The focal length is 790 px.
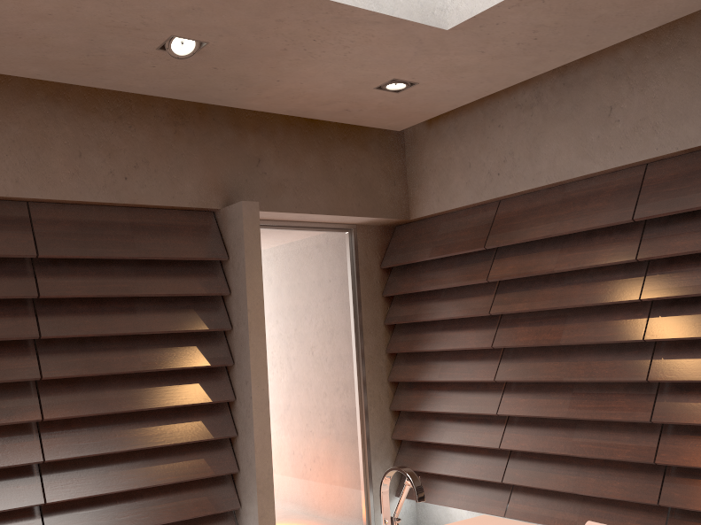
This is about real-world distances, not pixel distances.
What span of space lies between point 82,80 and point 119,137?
45cm

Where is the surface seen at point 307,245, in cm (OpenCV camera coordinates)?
(-27, -11, 500)

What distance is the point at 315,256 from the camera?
16.5ft

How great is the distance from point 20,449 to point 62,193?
1225 millimetres

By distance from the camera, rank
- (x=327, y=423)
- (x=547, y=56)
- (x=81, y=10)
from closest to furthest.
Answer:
(x=81, y=10) → (x=547, y=56) → (x=327, y=423)

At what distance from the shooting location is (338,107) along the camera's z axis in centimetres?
431

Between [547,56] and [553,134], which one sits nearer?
[547,56]

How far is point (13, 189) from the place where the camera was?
3.75 m

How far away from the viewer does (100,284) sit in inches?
153

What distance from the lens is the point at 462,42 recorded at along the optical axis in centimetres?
347

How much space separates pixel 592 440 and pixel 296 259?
6.82 ft

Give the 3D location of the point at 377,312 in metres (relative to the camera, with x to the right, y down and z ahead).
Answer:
(0.18, 0.34, 5.22)

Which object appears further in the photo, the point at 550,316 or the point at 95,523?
the point at 550,316

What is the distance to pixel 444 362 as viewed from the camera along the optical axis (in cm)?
483

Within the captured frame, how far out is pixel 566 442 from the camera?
4021mm

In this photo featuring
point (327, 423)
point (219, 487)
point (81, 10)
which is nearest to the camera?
point (81, 10)

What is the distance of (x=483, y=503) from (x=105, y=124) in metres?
2.94

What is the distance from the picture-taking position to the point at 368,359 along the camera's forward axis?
5136 millimetres

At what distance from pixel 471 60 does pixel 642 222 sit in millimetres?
1128

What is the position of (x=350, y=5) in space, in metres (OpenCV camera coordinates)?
(0.00, -0.98, 3.03)

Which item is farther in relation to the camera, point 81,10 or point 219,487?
point 219,487

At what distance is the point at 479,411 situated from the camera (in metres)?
4.50

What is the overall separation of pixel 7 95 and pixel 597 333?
121 inches
